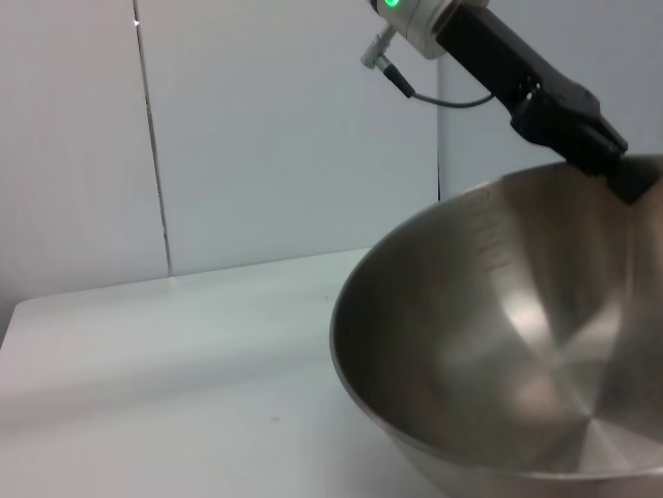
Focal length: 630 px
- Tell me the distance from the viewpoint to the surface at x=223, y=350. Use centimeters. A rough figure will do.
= 58
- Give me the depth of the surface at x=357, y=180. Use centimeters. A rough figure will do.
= 90
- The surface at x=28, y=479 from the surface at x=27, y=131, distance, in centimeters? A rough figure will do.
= 48
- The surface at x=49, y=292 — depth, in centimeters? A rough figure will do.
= 80
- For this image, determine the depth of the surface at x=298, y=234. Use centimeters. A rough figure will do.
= 89
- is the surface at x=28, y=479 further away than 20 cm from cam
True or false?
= True.
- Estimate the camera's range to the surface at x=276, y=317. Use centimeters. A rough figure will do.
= 66
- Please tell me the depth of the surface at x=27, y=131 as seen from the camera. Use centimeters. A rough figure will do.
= 74
